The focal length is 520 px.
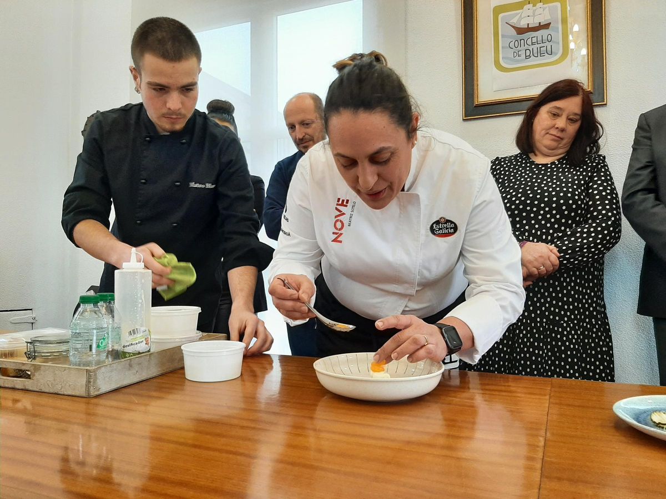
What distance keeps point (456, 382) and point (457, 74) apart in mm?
1992

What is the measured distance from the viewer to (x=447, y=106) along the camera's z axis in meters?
2.69

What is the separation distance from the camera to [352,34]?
3137 mm

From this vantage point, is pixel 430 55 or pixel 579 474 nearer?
pixel 579 474

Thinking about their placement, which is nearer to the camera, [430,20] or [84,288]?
[430,20]

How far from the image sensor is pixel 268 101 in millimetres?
3420

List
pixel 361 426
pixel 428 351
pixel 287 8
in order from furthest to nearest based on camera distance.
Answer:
1. pixel 287 8
2. pixel 428 351
3. pixel 361 426

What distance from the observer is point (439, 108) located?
2.71m

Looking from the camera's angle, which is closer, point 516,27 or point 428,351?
point 428,351

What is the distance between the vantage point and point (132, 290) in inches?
44.5

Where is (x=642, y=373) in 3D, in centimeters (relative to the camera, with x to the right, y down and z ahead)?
(137, 55, 231)

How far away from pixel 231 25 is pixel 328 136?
9.09 ft

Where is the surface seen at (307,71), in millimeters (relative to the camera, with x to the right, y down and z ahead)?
(-160, -1133, 3316)

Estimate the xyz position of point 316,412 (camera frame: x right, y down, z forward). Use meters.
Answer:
(-0.03, 0.28, 0.90)

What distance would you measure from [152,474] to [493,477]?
42 cm

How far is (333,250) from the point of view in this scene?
1.38m

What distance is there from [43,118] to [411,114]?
333 cm

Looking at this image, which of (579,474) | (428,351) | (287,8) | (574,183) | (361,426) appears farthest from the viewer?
(287,8)

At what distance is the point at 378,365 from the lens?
1035 millimetres

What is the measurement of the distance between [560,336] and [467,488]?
4.45ft

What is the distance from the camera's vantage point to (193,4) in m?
3.67

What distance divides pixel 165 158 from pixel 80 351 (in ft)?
2.82

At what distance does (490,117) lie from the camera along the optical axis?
2594 millimetres
